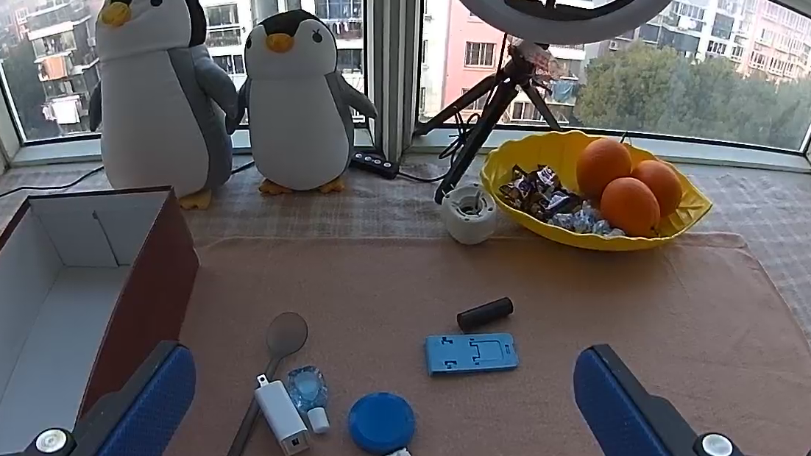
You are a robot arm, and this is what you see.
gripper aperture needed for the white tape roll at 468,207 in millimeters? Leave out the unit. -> 56
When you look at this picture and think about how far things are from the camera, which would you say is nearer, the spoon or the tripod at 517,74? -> spoon
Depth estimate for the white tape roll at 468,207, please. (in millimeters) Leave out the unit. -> 486
